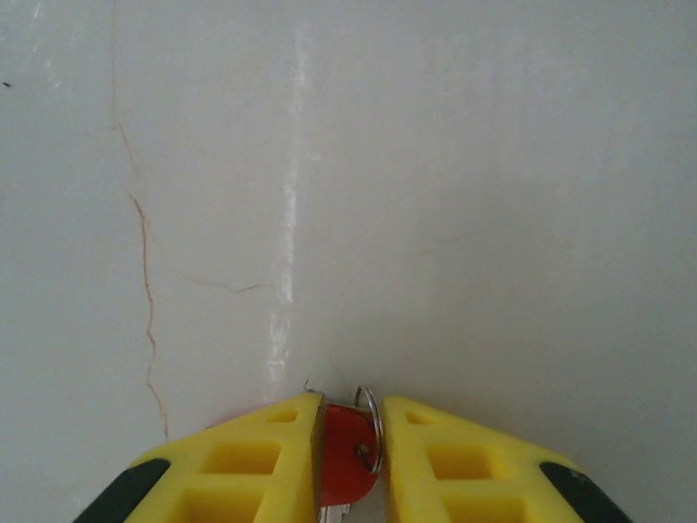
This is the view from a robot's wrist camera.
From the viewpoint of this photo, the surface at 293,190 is 9.8cm away.
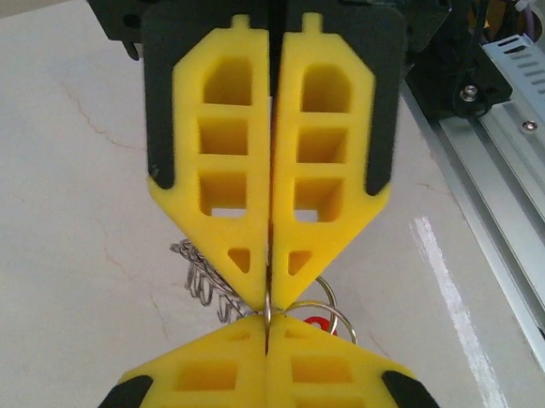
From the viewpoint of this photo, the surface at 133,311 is 25.8cm away.
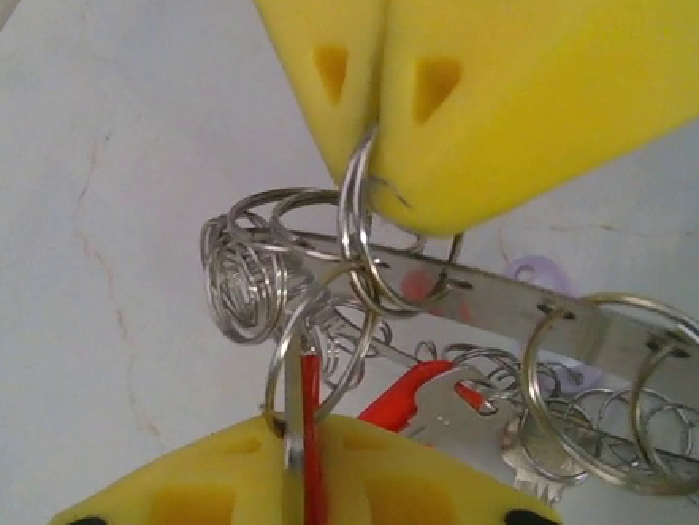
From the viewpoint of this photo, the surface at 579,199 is 22.2cm away.
